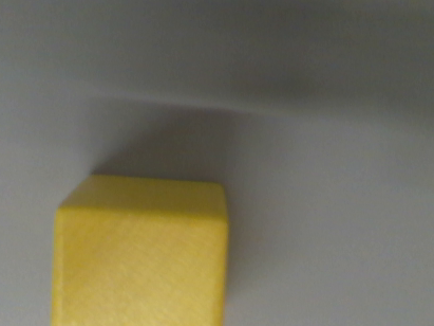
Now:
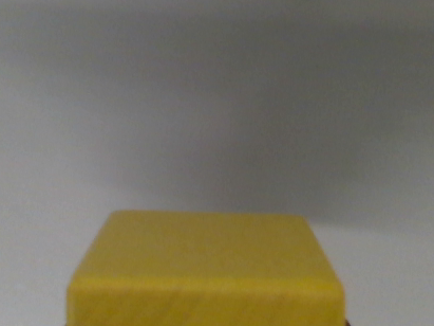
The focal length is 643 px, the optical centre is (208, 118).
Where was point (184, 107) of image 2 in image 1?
[116, 83]
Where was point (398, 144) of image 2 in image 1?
[313, 116]
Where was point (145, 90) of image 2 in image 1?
[80, 67]
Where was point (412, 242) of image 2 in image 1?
[327, 206]
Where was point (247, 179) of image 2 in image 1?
[176, 149]
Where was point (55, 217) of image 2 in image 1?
out of view
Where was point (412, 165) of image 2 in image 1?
[326, 135]
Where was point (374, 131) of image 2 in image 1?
[291, 104]
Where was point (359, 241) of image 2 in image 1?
[279, 206]
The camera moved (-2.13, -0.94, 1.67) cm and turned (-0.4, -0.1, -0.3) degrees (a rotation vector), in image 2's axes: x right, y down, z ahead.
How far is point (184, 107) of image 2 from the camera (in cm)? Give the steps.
Same point in image 1: (116, 83)
Lens distortion: small
Without the rotation = (116, 83) rotated by (0.4, 0.1, 0.3) degrees = (117, 78)
Disparity in x = 117 - 184 = -67 px
Pixels from centre = 117 - 208 = -91 px
Depth = (focal length * move right - pixels from centre * move ahead) / disparity = (643 * (-2.13) - (-91) * 1.67) / (-67) = (-1369.59 - (-151.97)) / (-67) = -1217.62 / (-67) = 18.2 cm
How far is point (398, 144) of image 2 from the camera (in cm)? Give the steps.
Same point in image 1: (313, 116)
Lens distortion: small
Without the rotation = (313, 116) rotated by (0.4, 0.1, 0.3) degrees = (314, 112)
Disparity in x = 314 - 398 = -84 px
Pixels from centre = 314 - 208 = 106 px
Depth = (focal length * move right - pixels from centre * move ahead) / disparity = (643 * (-2.13) - 106 * 1.67) / (-84) = (-1369.59 - 177.02) / (-84) = -1546.61 / (-84) = 18.4 cm
